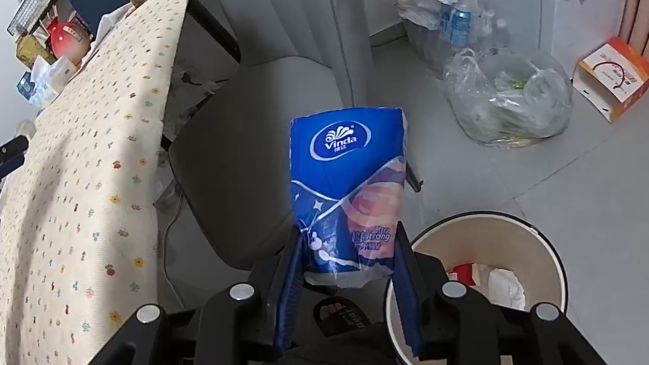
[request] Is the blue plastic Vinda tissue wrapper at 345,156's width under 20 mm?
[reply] No
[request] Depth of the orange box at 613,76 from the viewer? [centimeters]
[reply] About 70.9 cm
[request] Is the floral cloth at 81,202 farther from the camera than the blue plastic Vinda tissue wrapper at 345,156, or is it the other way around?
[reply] The floral cloth
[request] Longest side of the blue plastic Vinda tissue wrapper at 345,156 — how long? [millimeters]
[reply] About 71 mm
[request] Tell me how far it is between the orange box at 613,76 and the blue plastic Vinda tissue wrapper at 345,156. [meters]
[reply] About 1.051 m
